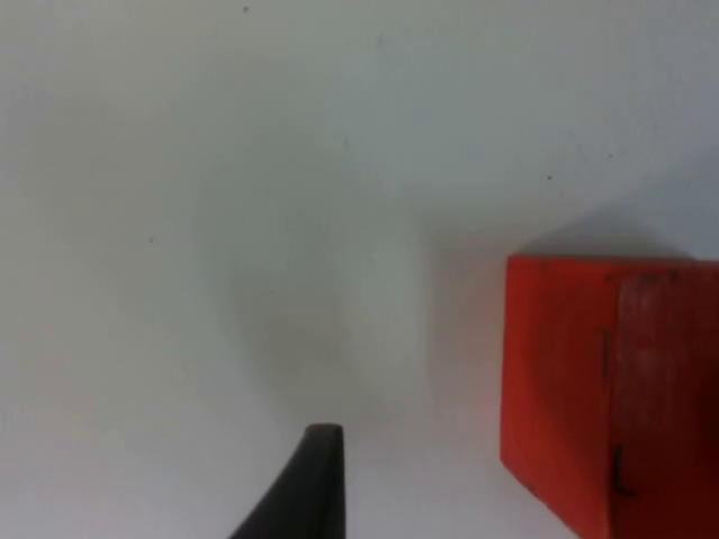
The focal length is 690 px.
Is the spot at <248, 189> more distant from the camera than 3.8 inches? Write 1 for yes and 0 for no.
1
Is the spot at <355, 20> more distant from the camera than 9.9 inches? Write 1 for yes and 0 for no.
0
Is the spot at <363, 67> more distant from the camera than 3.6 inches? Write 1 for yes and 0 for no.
1
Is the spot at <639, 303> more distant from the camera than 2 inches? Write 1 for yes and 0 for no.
1
